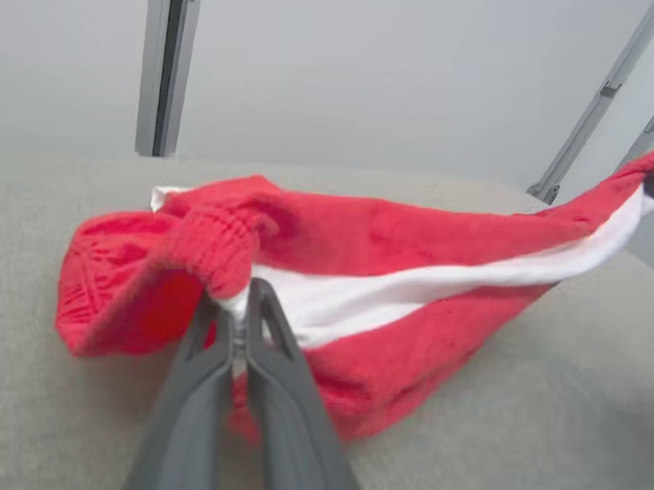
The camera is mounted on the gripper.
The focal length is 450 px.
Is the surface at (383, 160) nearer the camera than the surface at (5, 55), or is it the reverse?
the surface at (5, 55)

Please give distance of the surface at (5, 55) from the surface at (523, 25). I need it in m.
0.907 m

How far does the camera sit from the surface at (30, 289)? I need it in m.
0.199 m

